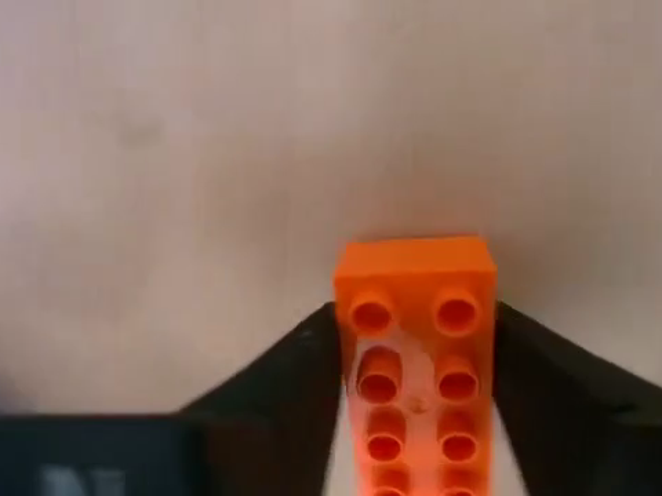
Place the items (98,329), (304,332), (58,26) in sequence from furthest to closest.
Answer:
(98,329) > (58,26) > (304,332)

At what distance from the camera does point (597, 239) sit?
9.4cm

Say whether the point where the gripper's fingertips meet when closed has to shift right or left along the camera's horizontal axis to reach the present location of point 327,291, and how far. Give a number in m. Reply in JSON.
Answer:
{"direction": "left", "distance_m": 0.021}

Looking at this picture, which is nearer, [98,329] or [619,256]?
[619,256]

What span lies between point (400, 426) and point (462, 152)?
64 millimetres

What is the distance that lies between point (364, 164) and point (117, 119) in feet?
0.205

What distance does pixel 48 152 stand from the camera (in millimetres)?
123

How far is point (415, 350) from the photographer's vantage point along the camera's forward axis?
0.096 metres

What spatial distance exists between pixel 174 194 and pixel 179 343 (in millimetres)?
45

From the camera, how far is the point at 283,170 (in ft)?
0.355

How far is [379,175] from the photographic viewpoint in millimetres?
102

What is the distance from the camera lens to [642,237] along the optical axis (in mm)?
92

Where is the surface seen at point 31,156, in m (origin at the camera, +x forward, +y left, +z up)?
(0.125, 0.079, 0.024)

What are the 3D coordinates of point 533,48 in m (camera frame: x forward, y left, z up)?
(0.086, -0.040, 0.040)

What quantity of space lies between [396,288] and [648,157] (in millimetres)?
59

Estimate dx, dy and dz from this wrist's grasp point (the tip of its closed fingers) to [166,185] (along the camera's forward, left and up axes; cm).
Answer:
(1.0, 6.2, 3.6)

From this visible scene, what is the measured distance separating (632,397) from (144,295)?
120mm

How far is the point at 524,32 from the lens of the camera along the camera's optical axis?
3.36 inches

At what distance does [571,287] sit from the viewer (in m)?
0.099

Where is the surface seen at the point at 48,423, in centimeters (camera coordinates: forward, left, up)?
(3.8, 2.3, -1.4)

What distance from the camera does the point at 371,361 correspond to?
96mm

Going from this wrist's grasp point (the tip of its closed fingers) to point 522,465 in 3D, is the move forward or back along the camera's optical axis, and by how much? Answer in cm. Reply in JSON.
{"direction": "back", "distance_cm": 2.5}

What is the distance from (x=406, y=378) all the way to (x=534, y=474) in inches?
1.25

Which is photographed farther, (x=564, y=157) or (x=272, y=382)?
(x=564, y=157)

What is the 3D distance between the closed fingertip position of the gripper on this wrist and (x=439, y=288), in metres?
0.021

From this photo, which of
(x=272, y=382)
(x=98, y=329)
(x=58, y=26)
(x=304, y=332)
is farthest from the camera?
(x=98, y=329)

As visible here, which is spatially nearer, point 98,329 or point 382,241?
point 382,241
